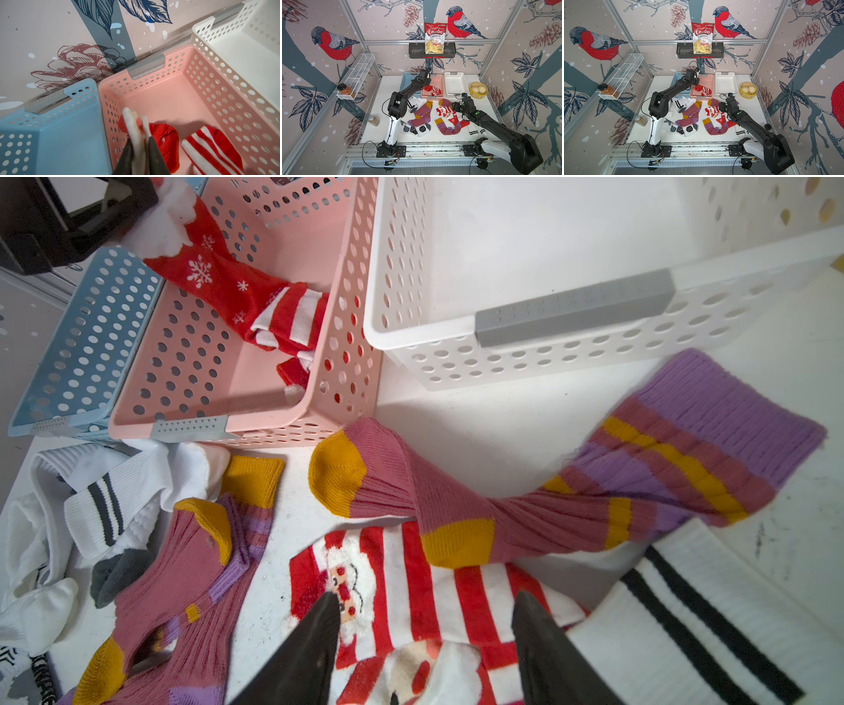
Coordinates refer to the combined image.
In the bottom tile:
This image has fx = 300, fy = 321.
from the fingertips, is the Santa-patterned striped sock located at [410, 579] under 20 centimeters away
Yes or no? Yes.
